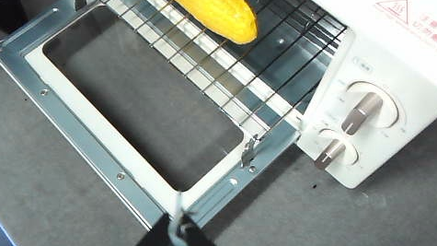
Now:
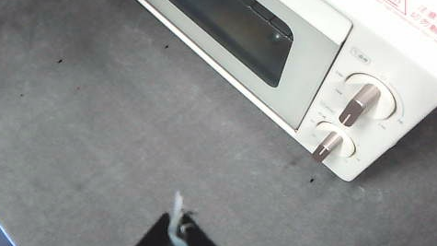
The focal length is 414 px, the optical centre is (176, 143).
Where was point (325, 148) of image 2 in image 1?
[327, 156]
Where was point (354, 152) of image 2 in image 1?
[357, 160]
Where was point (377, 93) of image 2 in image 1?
[379, 102]
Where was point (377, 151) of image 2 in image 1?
[380, 158]
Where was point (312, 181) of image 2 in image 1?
[315, 187]
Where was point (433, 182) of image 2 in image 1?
out of view
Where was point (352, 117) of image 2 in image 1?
[355, 125]
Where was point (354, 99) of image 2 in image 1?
[356, 108]
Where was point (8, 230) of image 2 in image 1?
[12, 235]
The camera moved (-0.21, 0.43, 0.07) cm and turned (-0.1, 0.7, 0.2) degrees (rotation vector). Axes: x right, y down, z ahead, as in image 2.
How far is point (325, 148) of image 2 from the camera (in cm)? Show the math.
In image 1: (327, 156)
Lens distortion: small
Corrected for the turn = (327, 156) rotated by (0.1, -0.7, -0.2) degrees = (321, 155)
Disparity in y = 155 - 148 = 7 px, too small to triangulate
Depth by eye ≈ 32.5 cm
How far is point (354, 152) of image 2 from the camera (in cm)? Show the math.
In image 1: (357, 160)
Lens distortion: small
Corrected for the turn = (357, 160) rotated by (0.1, -0.7, -0.2) degrees = (351, 159)
Disparity in y = 159 - 152 = 7 px, too small to triangulate
Depth by eye ≈ 32.8 cm
